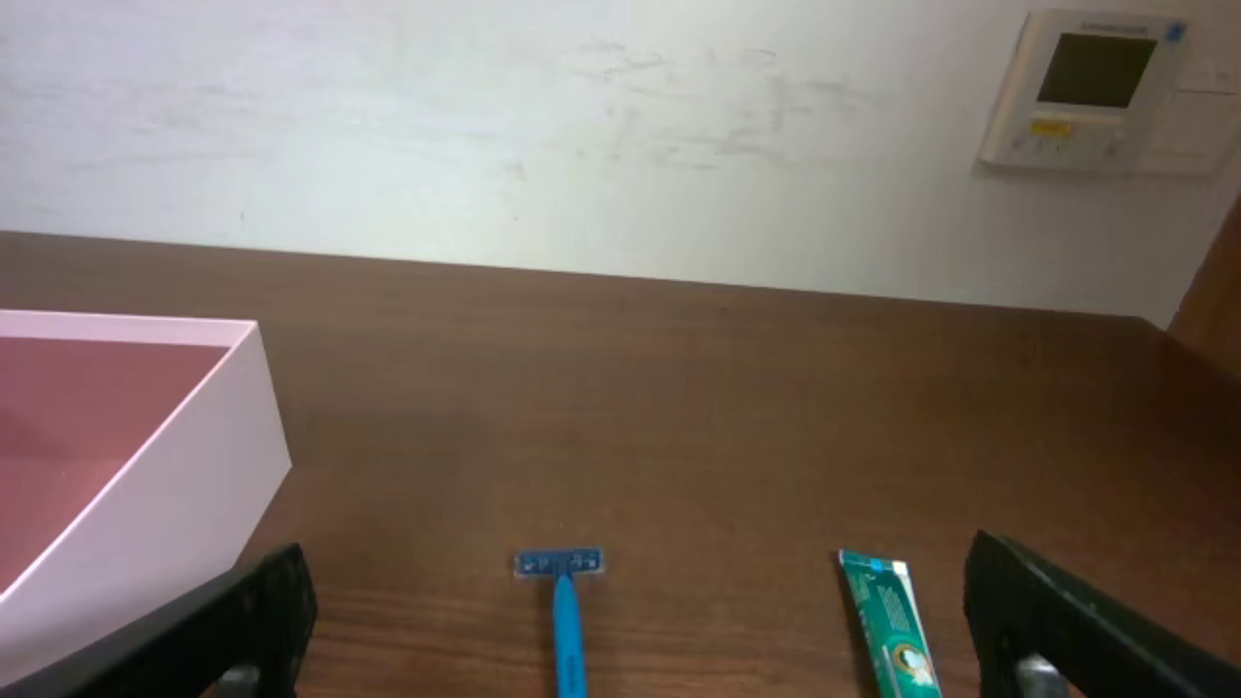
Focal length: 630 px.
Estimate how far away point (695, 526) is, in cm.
34.1
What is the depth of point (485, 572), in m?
0.30
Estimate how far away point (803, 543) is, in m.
0.34
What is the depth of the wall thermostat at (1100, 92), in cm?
55.0
